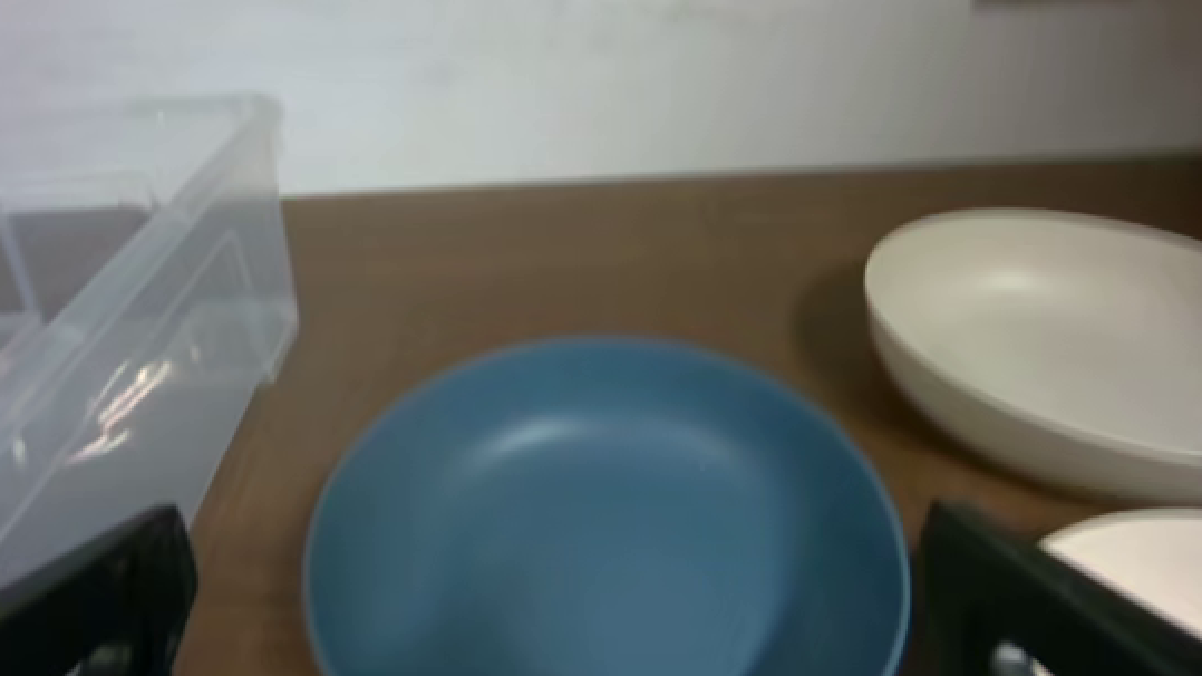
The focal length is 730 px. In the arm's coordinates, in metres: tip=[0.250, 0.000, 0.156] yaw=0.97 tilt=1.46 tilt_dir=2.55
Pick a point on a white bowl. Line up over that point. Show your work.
White bowl: at (1069, 322)
Going straight down, the gripper lands: below the picture
Offset right in the picture ≈ 0.286 m
Offset up in the picture ≈ 0.271 m
Picture right, in the arm's axes = (cos(yaw), sin(yaw)) = (cos(0.97), sin(0.97)) = (0.565, 0.825)
Picture up, in the arm's axes = (-sin(yaw), cos(yaw)) = (-0.825, 0.565)
Move = offset right × picture right + offset up × picture up = 0.286 × (0.565, 0.825) + 0.271 × (-0.825, 0.565) = (-0.062, 0.389) m
Target = tip + move = (0.250, 0.000) + (-0.062, 0.389) = (0.188, 0.389) m
Length of the move = √((-0.062)² + 0.389²) = 0.394 m
Lined up before moving (within 0.02 m)? 0.394 ≥ 0.02, so no
